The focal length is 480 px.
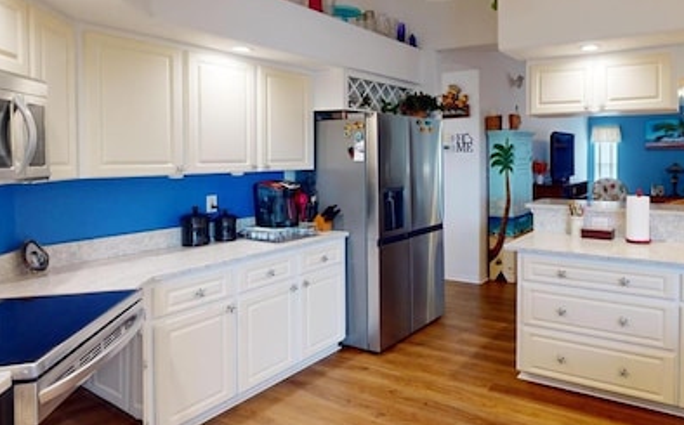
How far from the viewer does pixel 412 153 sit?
3.84m

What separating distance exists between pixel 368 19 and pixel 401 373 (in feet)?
9.50

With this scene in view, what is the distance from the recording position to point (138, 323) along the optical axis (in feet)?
7.30

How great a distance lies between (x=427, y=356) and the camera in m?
3.59

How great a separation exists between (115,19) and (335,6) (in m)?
1.88

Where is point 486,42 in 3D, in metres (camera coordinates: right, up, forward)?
(1.44, 1.69, 4.51)

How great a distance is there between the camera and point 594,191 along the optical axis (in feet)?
11.0

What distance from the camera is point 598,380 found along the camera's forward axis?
2.78 meters

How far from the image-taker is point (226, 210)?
3.59 m

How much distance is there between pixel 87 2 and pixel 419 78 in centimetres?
313

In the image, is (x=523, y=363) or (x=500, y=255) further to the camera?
(x=500, y=255)

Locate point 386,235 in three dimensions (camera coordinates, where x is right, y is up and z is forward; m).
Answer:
(0.35, -0.16, 3.67)

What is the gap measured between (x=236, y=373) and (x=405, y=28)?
136 inches

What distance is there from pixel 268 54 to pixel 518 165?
11.0ft

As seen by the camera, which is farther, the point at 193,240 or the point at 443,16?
the point at 443,16

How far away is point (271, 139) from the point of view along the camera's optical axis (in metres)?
3.44

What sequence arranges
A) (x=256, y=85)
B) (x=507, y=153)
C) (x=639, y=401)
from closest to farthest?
1. (x=639, y=401)
2. (x=256, y=85)
3. (x=507, y=153)

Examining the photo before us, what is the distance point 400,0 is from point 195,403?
4027 mm

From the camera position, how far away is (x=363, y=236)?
142 inches

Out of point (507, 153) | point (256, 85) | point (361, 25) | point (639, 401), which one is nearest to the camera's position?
point (639, 401)

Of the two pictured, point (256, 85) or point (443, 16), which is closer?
point (256, 85)

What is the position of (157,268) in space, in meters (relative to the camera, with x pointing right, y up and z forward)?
(-0.90, -0.26, 2.64)

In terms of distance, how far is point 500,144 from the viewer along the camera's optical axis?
17.3ft
